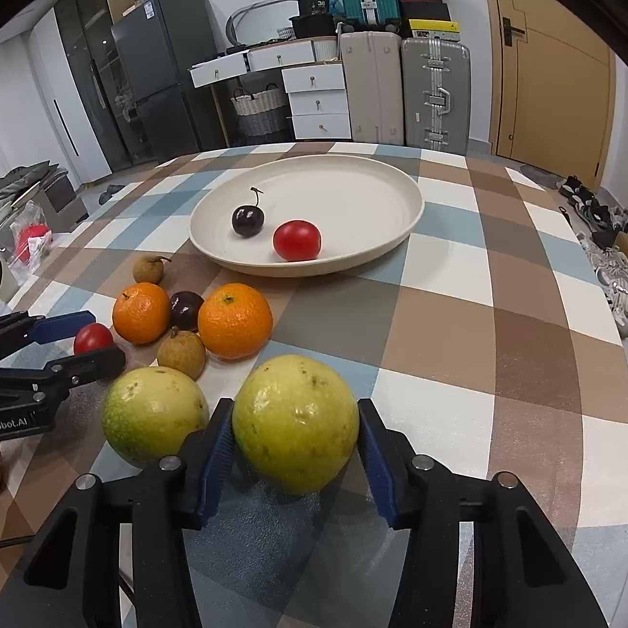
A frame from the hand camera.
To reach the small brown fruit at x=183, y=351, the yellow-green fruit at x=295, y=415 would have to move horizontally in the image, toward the left.
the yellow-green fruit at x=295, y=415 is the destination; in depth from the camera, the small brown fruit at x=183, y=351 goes closer
